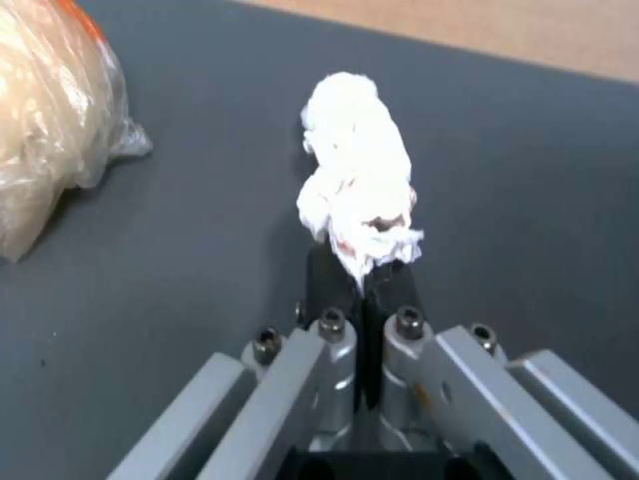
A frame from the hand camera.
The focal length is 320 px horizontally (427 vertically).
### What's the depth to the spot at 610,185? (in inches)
Roughly 6.8 inches

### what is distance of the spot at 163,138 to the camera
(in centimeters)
Roughly 14.7 centimeters

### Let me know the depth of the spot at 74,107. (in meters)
Roughly 0.107 meters

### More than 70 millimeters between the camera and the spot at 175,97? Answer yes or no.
Yes

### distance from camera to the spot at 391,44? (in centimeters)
Roughly 20.0 centimeters

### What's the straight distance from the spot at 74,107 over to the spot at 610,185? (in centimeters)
Roughly 24.5 centimeters

